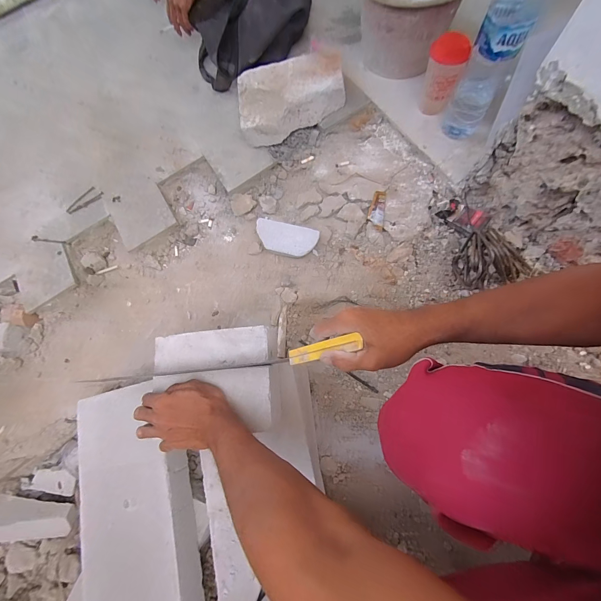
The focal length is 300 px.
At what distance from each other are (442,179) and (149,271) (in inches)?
29.93

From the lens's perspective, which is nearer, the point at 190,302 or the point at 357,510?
the point at 357,510

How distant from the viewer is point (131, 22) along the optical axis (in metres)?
0.976

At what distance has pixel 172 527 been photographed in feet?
1.819

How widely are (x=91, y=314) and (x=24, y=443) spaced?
34.0 cm

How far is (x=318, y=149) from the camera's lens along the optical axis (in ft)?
2.621

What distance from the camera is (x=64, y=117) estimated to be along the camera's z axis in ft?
3.051

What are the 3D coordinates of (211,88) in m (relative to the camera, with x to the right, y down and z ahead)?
(-0.253, -0.605, 0.861)

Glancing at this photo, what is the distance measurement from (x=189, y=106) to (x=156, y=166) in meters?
0.210

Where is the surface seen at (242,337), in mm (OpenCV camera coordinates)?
(-94, 59, 486)

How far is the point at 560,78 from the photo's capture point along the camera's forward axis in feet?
1.431

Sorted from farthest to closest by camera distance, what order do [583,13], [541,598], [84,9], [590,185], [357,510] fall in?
1. [84,9]
2. [357,510]
3. [590,185]
4. [583,13]
5. [541,598]

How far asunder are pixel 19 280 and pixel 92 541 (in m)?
0.649

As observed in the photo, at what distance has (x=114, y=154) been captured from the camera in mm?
860

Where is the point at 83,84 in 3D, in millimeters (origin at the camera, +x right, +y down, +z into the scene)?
(-685, -684, 956)

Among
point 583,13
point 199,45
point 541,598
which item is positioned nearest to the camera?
point 541,598

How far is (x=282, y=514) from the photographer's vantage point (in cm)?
25.0

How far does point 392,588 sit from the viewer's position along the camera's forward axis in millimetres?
179

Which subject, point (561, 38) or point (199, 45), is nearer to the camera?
point (561, 38)

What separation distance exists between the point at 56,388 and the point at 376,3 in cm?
116.5

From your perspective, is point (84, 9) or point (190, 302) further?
point (84, 9)

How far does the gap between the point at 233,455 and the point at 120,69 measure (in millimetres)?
1193

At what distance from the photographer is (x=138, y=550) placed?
0.556m
